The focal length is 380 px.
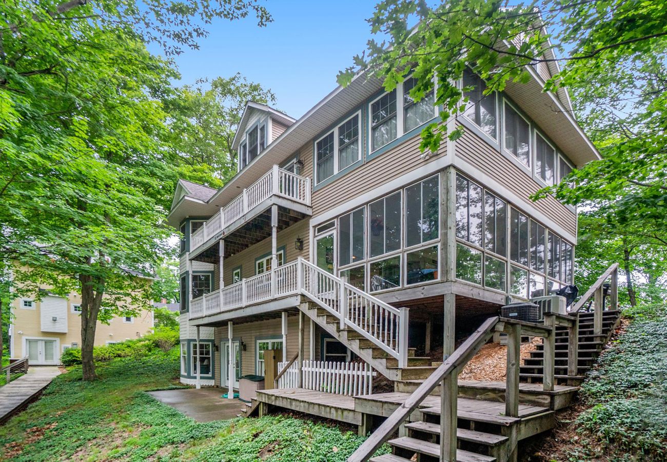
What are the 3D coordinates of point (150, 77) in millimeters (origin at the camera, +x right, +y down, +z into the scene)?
(-6997, -5842, 14406)

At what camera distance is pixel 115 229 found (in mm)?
11453

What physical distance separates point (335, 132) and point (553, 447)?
28.8 feet

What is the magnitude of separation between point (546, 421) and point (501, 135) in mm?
6816

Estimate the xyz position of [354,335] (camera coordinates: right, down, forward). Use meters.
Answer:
(0.42, 2.13, 7.70)

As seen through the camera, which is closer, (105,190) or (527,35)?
(527,35)

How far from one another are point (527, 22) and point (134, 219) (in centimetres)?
1360

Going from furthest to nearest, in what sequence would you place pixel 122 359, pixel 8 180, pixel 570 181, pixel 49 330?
pixel 49 330 > pixel 122 359 > pixel 8 180 > pixel 570 181

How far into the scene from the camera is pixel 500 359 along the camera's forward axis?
7449mm

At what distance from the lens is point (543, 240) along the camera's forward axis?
10.7 m

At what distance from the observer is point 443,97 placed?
14.0ft

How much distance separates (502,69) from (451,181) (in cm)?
290

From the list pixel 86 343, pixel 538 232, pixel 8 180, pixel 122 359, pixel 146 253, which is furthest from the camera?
pixel 122 359

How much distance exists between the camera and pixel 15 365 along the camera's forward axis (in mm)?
21016

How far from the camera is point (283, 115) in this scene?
14.4m

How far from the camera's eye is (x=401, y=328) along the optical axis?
660 centimetres

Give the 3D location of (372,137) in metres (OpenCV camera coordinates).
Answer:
(0.99, -2.37, 9.54)

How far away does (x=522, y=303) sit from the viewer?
24.2 ft

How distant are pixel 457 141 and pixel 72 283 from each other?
18.9 meters

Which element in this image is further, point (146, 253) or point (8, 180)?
point (146, 253)

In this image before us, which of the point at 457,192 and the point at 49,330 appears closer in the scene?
the point at 457,192

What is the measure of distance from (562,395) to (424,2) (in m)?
4.73

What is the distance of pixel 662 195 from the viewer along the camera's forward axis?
18.6ft
